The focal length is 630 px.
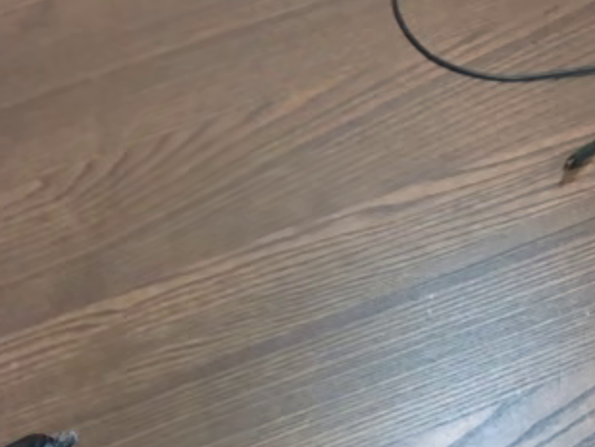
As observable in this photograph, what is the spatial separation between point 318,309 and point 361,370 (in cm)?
5.0

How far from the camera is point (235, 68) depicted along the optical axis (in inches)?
20.95

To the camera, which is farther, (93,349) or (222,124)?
(222,124)

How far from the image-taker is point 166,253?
0.451 m

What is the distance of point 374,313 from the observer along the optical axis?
39.8 cm

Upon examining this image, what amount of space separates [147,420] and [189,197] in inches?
6.39

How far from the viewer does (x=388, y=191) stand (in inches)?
17.49

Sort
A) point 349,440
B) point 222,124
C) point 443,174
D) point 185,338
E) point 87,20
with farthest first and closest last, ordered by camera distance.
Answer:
point 87,20
point 222,124
point 443,174
point 185,338
point 349,440

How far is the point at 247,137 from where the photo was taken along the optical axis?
0.492 m

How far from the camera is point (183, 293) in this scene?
43.2 centimetres

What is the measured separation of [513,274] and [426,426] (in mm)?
115

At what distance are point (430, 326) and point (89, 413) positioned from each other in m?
0.219

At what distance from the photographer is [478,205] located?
0.425 metres

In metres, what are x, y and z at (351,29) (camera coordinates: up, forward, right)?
(0.162, 0.533, 0.047)

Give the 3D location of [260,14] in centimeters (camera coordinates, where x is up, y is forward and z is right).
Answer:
(18.1, 56.0, -3.0)

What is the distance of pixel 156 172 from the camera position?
489 mm

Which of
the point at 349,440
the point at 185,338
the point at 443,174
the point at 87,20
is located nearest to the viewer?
the point at 349,440

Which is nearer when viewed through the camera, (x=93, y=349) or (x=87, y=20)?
(x=93, y=349)

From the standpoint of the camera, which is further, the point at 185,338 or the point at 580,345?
the point at 185,338

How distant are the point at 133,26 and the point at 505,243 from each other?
0.380m

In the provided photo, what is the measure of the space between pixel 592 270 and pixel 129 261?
1.029ft

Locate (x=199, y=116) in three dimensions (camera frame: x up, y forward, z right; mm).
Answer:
(84, 511, -75)

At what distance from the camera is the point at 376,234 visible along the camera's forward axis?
0.428m
